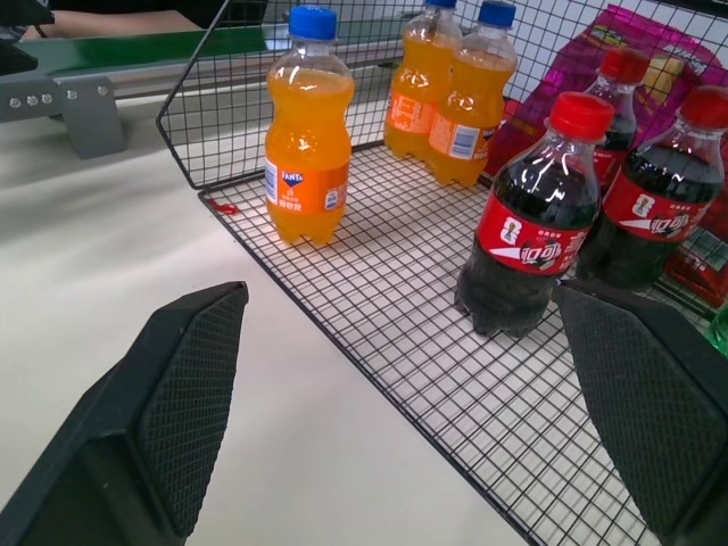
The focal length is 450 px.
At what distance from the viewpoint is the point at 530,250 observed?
0.842 feet

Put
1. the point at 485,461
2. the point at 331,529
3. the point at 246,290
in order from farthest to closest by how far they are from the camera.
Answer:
the point at 485,461, the point at 331,529, the point at 246,290

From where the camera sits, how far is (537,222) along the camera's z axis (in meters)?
0.248

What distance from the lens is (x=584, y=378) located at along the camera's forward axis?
0.291ft

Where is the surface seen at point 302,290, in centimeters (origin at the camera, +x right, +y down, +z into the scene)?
(-4.0, 1.3, 31.5)

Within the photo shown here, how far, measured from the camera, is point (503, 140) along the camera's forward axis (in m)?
0.455

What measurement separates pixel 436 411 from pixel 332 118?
0.196 m

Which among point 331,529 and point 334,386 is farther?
point 334,386

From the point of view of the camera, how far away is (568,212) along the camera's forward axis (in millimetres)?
243

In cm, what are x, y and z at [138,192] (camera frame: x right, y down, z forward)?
(-18.5, -6.6, 37.5)

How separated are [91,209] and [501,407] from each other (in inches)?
13.08

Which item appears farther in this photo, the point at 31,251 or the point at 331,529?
the point at 31,251

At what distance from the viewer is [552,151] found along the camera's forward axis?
0.796ft

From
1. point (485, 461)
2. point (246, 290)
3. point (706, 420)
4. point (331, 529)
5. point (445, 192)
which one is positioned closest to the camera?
point (706, 420)

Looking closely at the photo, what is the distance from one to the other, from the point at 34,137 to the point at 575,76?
519mm

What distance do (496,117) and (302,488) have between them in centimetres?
34.5

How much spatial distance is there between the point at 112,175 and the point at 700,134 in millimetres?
444

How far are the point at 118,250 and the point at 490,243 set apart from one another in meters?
0.256

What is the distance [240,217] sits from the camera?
36.9cm

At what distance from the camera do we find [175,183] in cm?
39.0

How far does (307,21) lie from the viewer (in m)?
0.269

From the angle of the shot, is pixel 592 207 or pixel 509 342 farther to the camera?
pixel 509 342

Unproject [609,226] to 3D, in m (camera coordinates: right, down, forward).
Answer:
(0.181, -0.032, 0.323)
